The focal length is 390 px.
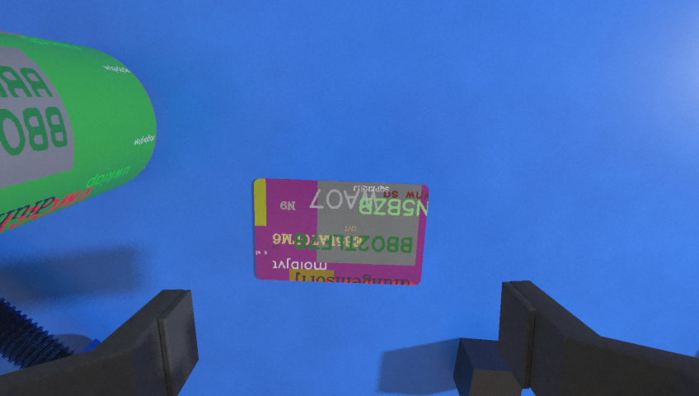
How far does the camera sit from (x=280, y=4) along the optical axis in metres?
0.174

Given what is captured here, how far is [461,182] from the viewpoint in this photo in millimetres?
193

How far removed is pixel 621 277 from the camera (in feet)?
0.674

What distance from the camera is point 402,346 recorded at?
21.7 cm

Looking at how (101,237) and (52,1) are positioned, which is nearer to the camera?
(52,1)

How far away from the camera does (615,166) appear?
19.1 cm

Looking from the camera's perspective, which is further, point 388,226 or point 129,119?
point 388,226

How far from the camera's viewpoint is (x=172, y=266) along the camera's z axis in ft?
0.674

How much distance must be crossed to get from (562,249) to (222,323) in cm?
18.3

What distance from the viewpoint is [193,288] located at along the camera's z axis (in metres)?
0.209

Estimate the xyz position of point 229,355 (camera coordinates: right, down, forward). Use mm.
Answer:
(-67, 88, 219)

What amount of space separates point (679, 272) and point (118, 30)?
0.980 ft

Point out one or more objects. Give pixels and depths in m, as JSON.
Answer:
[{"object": "card", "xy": [340, 231], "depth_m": 0.199}, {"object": "bolt", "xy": [29, 340], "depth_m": 0.192}, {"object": "block", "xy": [482, 370], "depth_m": 0.191}]

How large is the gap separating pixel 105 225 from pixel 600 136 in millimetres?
247

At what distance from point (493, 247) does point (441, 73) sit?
91 mm

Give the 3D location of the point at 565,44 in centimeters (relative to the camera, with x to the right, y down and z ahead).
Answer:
(9.7, -6.9, 17.7)

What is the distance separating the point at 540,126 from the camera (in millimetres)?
186

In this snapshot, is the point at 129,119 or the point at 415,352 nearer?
the point at 129,119
